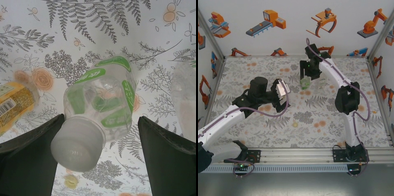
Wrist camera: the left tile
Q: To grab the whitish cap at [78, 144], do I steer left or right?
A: left
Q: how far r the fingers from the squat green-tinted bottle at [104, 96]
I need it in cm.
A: 3.1 centimetres
